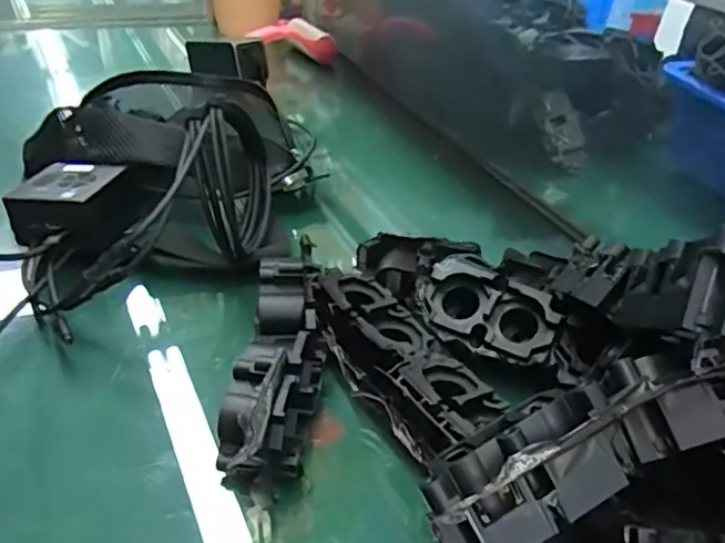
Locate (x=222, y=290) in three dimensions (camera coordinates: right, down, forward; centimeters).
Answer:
(-12.2, 1.8, 55.3)

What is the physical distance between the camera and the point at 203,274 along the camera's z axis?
1.789 feet

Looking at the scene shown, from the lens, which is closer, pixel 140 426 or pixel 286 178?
pixel 140 426

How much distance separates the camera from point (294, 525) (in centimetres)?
37.3

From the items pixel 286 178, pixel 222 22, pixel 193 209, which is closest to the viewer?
pixel 193 209

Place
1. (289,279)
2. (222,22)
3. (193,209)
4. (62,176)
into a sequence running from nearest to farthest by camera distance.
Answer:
(289,279), (62,176), (193,209), (222,22)

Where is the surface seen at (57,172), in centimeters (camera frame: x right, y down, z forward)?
(-26.1, -8.4, 55.5)

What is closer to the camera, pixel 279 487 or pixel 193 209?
pixel 279 487

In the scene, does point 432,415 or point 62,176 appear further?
point 62,176

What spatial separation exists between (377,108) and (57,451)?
87.0cm

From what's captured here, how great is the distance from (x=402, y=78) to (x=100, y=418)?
0.792 meters

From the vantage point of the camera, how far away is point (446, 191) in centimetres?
128.0

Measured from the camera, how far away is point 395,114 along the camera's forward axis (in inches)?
44.99

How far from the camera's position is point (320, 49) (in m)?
0.987

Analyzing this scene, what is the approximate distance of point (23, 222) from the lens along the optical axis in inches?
20.42

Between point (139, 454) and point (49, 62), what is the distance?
2457 mm

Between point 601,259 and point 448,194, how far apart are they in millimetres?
867

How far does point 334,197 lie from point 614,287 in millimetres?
994

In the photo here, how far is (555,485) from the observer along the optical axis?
278 millimetres

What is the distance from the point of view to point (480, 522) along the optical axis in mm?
272

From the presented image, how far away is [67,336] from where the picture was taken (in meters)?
0.440

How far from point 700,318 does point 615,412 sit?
60 millimetres

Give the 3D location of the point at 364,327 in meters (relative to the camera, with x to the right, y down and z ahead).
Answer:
(0.001, 0.037, 0.410)
